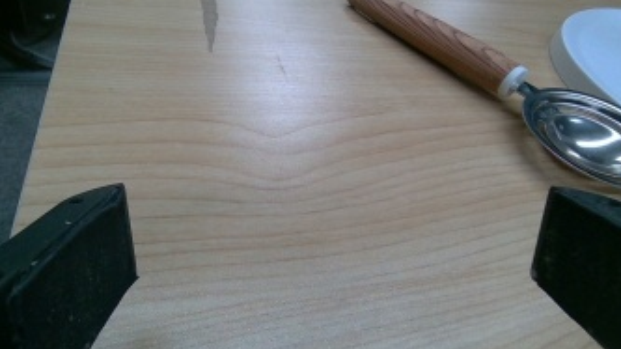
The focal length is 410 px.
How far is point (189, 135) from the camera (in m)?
0.17
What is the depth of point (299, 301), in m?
0.12
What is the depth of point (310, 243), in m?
0.14
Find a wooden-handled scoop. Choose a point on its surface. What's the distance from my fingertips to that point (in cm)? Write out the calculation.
Where the fingertips would meet: at (325, 219), depth ~ 11.4 cm
Wooden-handled scoop: at (482, 66), depth ~ 21.0 cm
Forward = object depth - fingertip depth = 21.0 - 11.4 = 9.6 cm
Right of the fingertips ~ 9.0 cm
Down from the fingertips ~ -7.3 cm
Distance = sqrt(forward**2 + right**2 + down**2) = sqrt(9.6**2 + 9.0**2 + (-7.3)**2) = 15.0 cm
